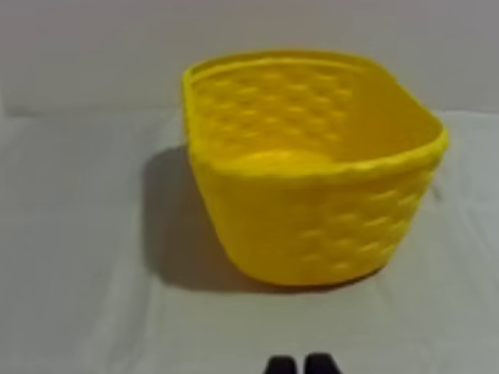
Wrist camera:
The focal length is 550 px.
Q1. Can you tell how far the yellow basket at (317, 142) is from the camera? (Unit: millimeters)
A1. approx. 568 mm

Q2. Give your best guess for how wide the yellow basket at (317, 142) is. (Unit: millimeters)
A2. approx. 171 mm

